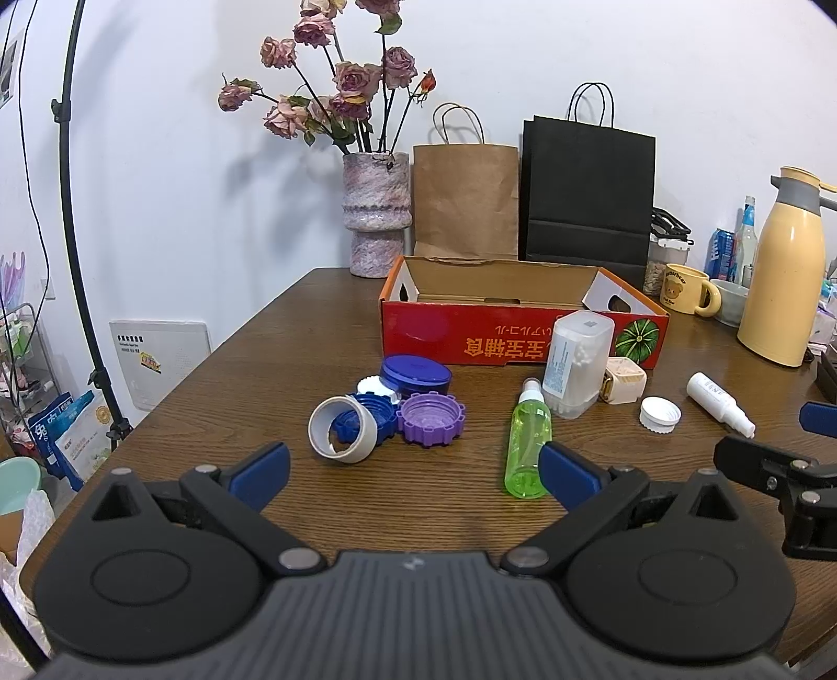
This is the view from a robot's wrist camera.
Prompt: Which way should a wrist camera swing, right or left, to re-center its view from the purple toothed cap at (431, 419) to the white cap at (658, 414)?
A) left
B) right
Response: B

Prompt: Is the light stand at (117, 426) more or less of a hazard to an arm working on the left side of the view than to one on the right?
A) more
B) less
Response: A

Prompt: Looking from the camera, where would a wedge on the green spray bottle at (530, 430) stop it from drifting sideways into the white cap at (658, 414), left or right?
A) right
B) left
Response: A

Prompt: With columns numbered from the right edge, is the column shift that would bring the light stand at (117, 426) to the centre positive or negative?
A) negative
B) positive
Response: A

